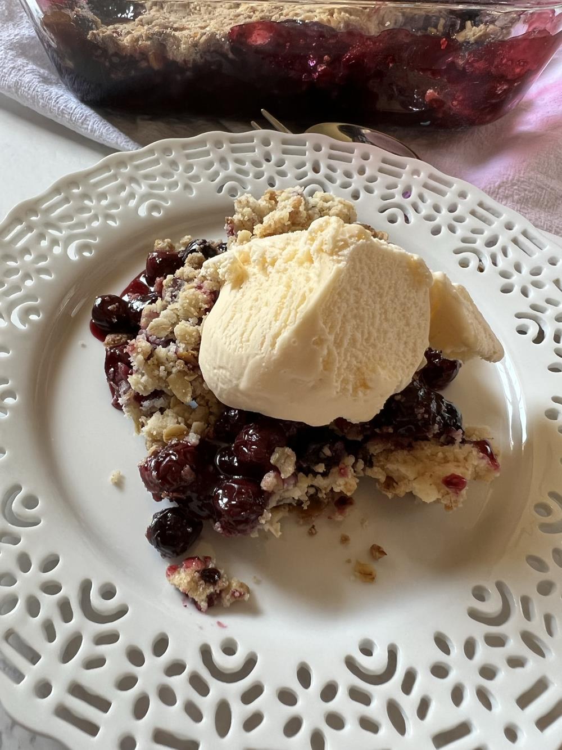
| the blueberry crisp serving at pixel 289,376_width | 0.12 m. |
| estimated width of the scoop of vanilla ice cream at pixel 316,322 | 0.07 m. |
